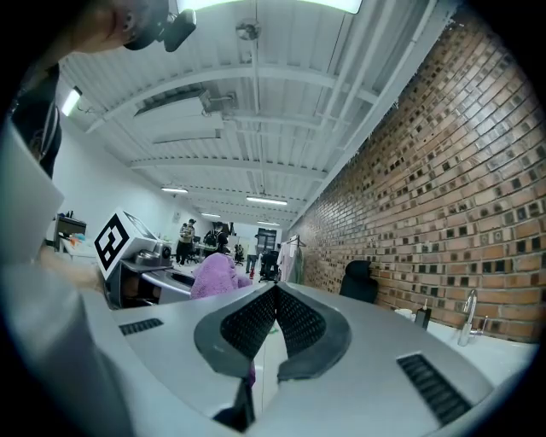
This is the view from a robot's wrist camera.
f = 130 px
Which is closest to the camera between the surface at (229, 195) and the surface at (250, 159)?
the surface at (250, 159)
At what distance from the camera does the surface at (356, 181) appear? In metres, please.
1.39 meters
When you look at this picture and think about how far things are from the camera, which would you say is nearer, the surface at (361, 183) or the surface at (331, 270)?
the surface at (361, 183)
Where along the depth axis is the surface at (362, 205), counting from the camera? In metres, please.
1.24 meters
